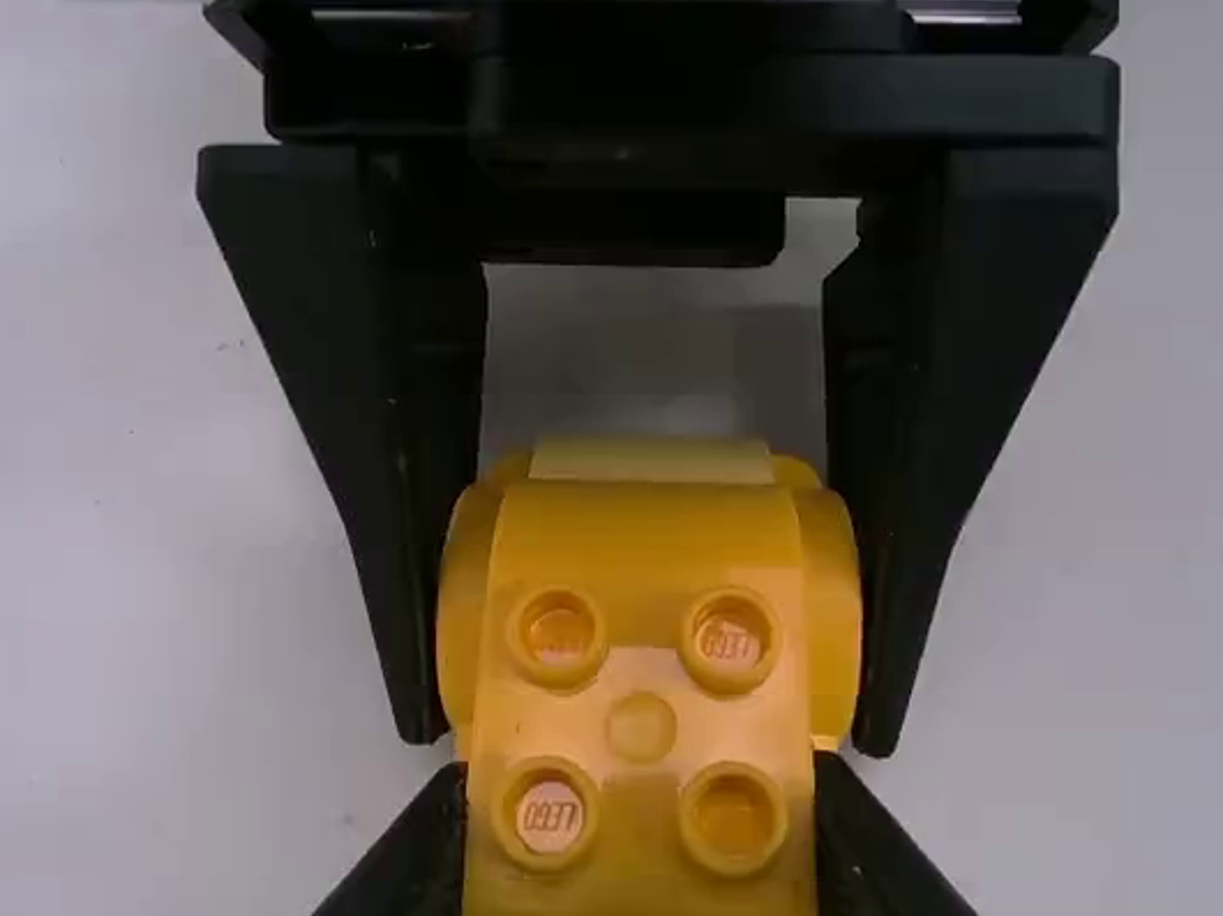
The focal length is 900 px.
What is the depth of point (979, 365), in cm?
10.1
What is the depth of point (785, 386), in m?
0.17
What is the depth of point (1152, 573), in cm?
14.9
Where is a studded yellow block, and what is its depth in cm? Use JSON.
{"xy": [649, 624], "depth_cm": 9.0}
